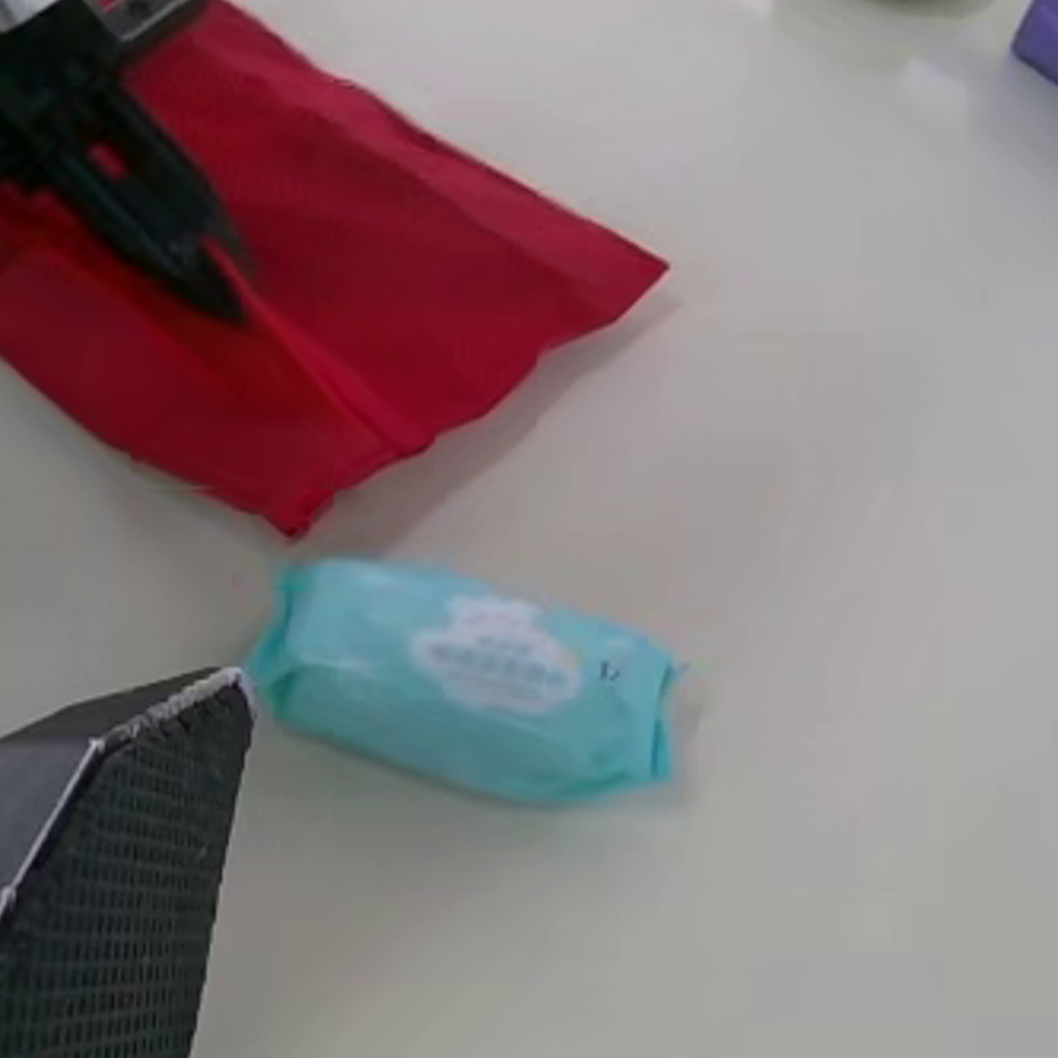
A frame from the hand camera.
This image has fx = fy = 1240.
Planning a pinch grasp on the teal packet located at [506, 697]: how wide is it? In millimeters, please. About 46 mm.
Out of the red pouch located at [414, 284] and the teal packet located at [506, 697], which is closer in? The teal packet is the nearer one.
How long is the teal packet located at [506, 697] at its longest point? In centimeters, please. Maybe 9.9 cm.
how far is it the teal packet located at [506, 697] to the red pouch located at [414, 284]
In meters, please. 0.165 m or so.
